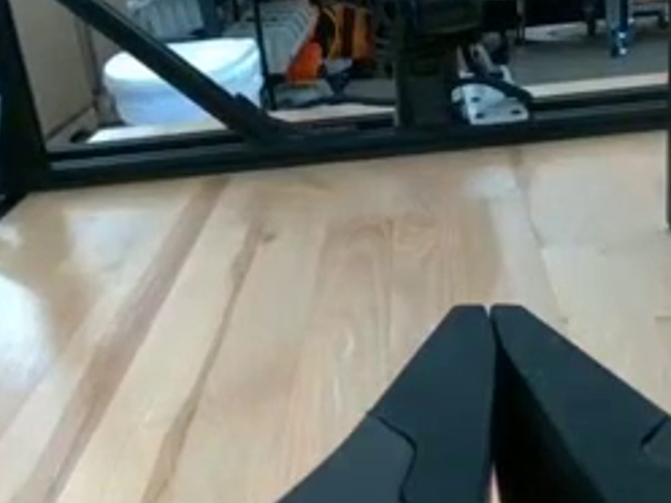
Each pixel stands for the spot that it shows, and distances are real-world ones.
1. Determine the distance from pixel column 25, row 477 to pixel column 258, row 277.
Around 19.9 cm.
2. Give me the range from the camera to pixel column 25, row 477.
Around 40.7 cm.
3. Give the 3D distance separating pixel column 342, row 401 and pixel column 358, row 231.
Around 20.6 cm.
